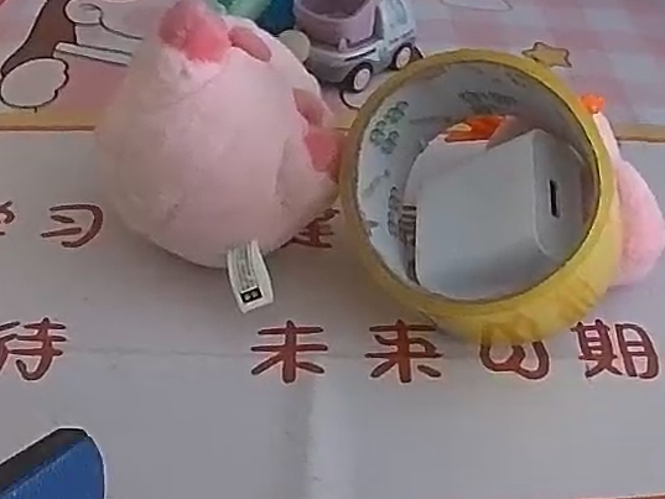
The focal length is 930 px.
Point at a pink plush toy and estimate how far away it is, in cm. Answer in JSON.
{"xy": [221, 151], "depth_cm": 28.1}
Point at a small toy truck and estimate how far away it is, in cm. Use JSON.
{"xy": [357, 27], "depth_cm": 40.2}
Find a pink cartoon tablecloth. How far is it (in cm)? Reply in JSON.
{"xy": [307, 424], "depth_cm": 27.1}
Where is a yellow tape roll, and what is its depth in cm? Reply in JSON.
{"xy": [487, 201], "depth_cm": 29.4}
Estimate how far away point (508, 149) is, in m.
0.294
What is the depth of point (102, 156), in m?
0.292
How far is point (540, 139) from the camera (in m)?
0.288
